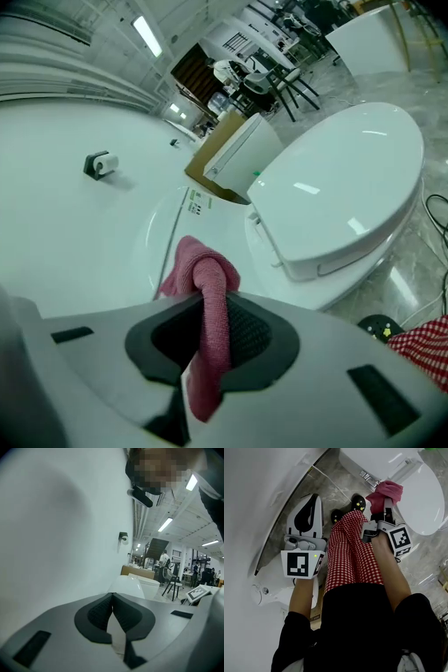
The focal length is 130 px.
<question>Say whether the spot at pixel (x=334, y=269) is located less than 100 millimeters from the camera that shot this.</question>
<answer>no</answer>
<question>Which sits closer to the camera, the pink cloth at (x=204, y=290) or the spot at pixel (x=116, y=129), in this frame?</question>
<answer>It's the pink cloth at (x=204, y=290).</answer>
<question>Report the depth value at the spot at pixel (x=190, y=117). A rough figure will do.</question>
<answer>It's 3876 millimeters away.</answer>
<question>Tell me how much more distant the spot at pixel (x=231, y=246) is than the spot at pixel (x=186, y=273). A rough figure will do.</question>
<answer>227 millimeters, approximately.</answer>
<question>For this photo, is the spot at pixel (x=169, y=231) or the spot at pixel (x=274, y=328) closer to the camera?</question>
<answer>The spot at pixel (x=274, y=328) is closer to the camera.</answer>
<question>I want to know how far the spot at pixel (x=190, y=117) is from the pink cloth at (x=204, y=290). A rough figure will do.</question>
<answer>approx 5467 millimeters</answer>
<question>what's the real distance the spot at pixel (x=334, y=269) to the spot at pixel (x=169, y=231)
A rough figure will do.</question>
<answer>roughly 289 millimeters</answer>
